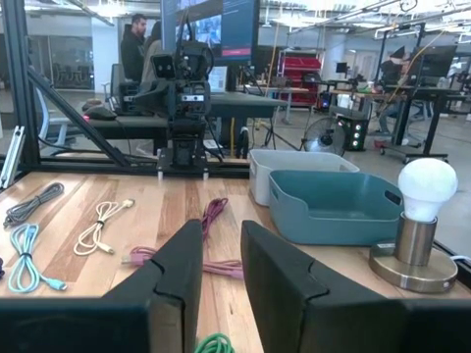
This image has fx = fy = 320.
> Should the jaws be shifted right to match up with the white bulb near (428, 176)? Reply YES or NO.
YES
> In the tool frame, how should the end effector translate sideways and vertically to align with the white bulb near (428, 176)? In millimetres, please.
right 265 millimetres, then down 74 millimetres
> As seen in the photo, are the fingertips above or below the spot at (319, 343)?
above
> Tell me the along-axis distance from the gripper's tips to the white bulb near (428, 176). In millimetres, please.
252 millimetres
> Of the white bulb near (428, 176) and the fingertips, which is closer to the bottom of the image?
the fingertips
